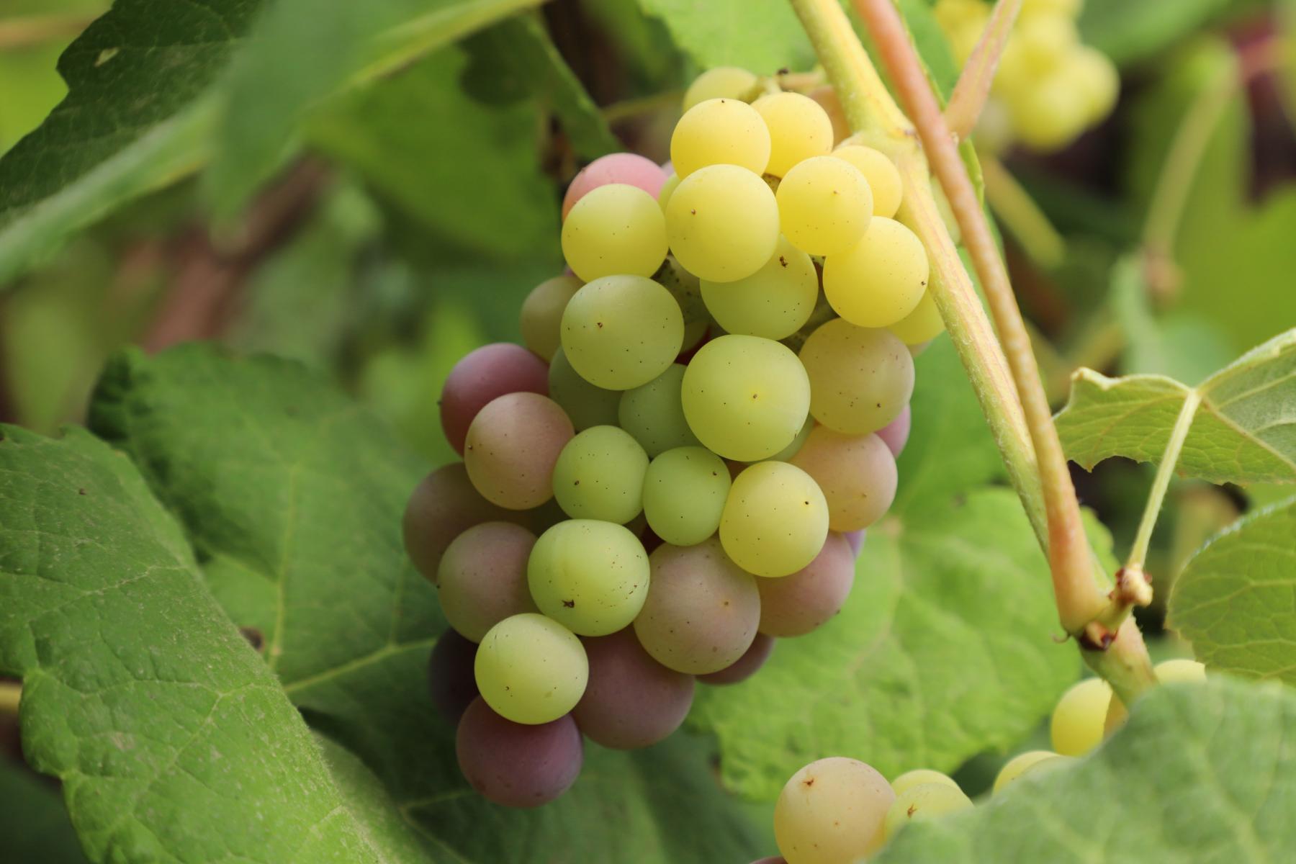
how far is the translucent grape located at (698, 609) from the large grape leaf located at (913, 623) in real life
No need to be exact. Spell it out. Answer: Ninety-two millimetres.
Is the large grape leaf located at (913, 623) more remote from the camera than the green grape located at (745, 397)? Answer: Yes.
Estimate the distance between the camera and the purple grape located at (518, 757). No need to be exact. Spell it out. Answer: Two hundred twenty-nine millimetres.
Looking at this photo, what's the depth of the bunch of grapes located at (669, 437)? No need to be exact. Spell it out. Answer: Two hundred twenty-seven millimetres.
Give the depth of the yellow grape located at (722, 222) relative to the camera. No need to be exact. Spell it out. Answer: Two hundred eleven millimetres.
